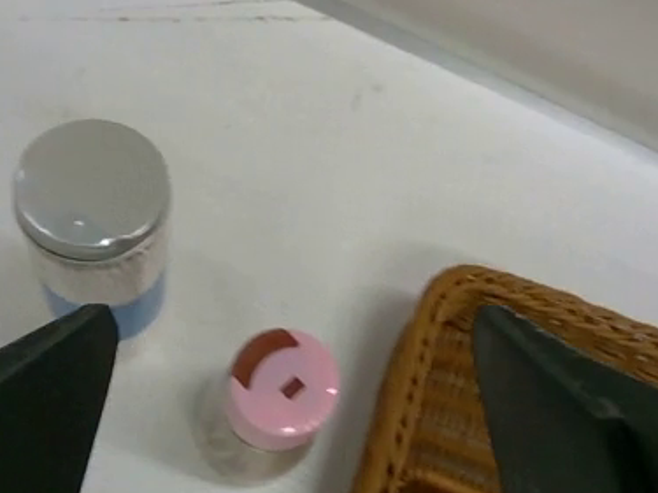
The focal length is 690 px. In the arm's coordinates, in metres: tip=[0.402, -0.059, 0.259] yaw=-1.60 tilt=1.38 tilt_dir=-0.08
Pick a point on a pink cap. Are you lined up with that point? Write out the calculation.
Pink cap: pixel (285, 374)
Spot straight below the gripper: (189, 491)
Offset right in the image ≈ 0.027 m
Offset up in the image ≈ 0.032 m
Image right, in the arm's axes = (cos(yaw), sin(yaw)) = (cos(-1.60), sin(-1.60)) = (-0.029, -1.000)
Image up, in the arm's axes = (-sin(yaw), cos(yaw)) = (1.000, -0.029)
Move = offset right × image right + offset up × image up = 0.027 × (-0.029, -1.000) + 0.032 × (1.000, -0.029) = (0.031, -0.028) m
Goal = tip + move = (0.402, -0.059) + (0.031, -0.028) = (0.433, -0.087) m
Length of the move = √(0.031² + (-0.028)²) = 0.042 m
Lined up (within 0.02 m)? 0.042 ≥ 0.02, so no
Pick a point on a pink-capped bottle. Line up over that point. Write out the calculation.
Pink-capped bottle: pixel (265, 409)
Spot straight below the gripper: (189, 491)
Offset right in the image ≈ 0.019 m
Offset up in the image ≈ 0.018 m
Image right, in the arm's axes = (cos(yaw), sin(yaw)) = (cos(-1.60), sin(-1.60)) = (-0.029, -1.000)
Image up, in the arm's axes = (-sin(yaw), cos(yaw)) = (1.000, -0.029)
Move = offset right × image right + offset up × image up = 0.019 × (-0.029, -1.000) + 0.018 × (1.000, -0.029) = (0.017, -0.020) m
Goal = tip + move = (0.402, -0.059) + (0.017, -0.020) = (0.419, -0.079) m
Length of the move = √(0.017² + (-0.020)²) = 0.026 m
Lined up already (within 0.02 m)? 0.026 ≥ 0.02, so no
